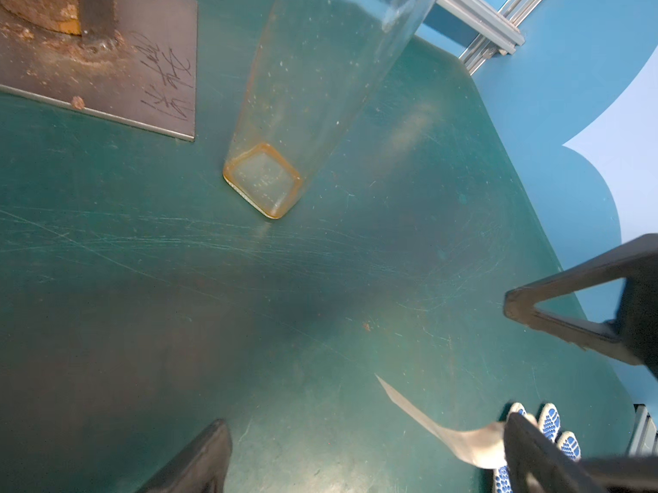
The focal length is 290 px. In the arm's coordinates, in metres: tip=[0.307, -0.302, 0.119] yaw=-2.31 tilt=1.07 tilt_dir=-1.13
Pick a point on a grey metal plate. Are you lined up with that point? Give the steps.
Grey metal plate: at (135, 87)
Spot straight below the gripper: (264, 420)
Gap right in the image: about -0.118 m
Gap up in the image: about 0.186 m
Image right, in the arm's axes = (cos(yaw), sin(yaw)) = (cos(-2.31), sin(-2.31)) = (-0.674, -0.739)
Image up, in the arm's axes = (-sin(yaw), cos(yaw)) = (0.739, -0.674)
Move = gap right * image right + gap up * image up = -0.118 * (-0.674, -0.739) + 0.186 * (0.739, -0.674) = (0.217, -0.038) m
New position = tip + move = (0.307, -0.302) + (0.217, -0.038) = (0.524, -0.340) m
Length of the move = sqrt(0.217^2 + (-0.038)^2) = 0.220 m
Lined up (within 0.02 m)? 0.220 >= 0.02, so no
